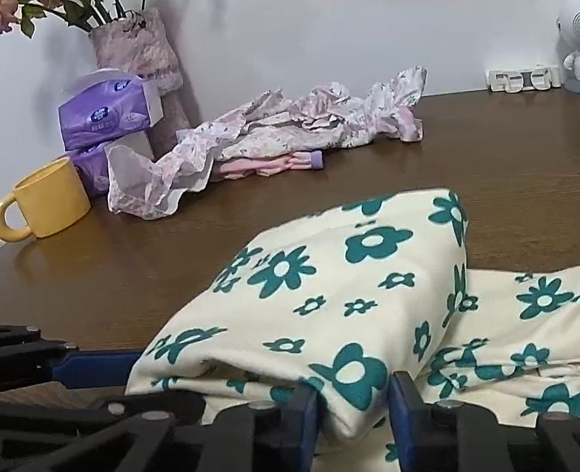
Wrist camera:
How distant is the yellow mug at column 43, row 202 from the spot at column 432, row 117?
about 51.3 centimetres
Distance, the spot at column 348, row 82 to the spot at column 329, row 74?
about 3.3 centimetres
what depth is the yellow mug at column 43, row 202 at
about 58.9 centimetres
